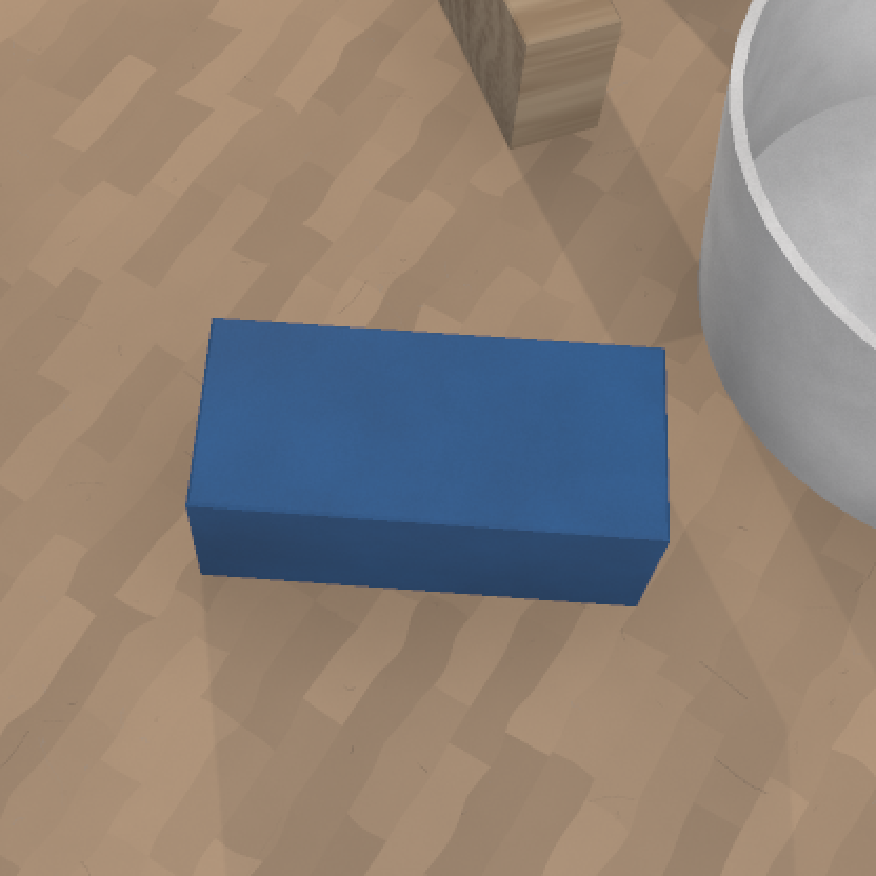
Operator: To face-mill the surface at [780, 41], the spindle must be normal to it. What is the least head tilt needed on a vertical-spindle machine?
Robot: 83°
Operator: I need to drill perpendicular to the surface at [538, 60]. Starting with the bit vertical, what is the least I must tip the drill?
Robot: 90°
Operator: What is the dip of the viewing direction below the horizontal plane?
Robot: 61°
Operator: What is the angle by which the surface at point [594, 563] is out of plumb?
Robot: 0°
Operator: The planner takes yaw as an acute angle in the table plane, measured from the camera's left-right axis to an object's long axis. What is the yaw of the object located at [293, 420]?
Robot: 3°
